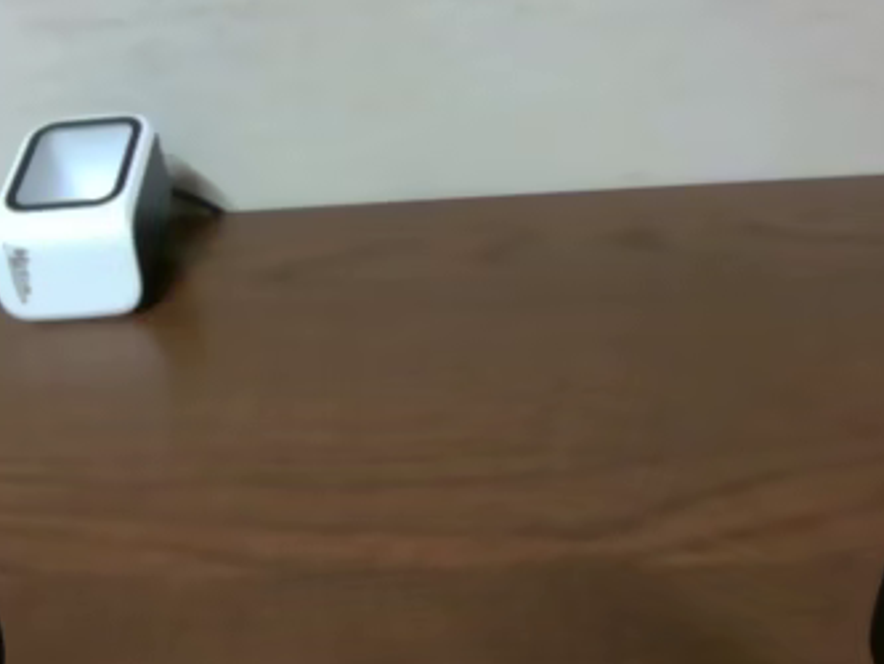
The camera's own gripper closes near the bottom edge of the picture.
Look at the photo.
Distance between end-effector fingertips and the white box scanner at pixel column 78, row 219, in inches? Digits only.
16.7
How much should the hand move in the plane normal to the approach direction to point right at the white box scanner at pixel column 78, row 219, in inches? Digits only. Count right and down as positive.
(-7.4, 2.6)
